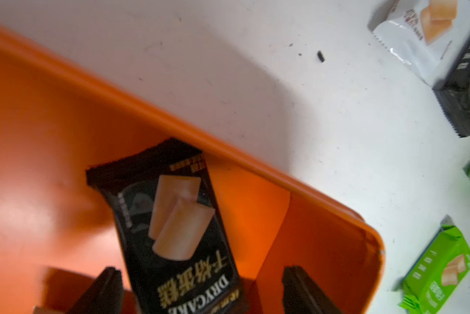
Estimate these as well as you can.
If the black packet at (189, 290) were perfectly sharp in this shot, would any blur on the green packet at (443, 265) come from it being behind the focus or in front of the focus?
behind the focus
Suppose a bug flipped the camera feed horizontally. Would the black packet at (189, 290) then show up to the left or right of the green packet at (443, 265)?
right
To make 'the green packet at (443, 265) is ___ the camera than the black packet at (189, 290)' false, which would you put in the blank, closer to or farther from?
closer to
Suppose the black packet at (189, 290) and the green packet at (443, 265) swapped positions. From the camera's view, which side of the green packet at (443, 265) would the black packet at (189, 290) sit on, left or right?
right
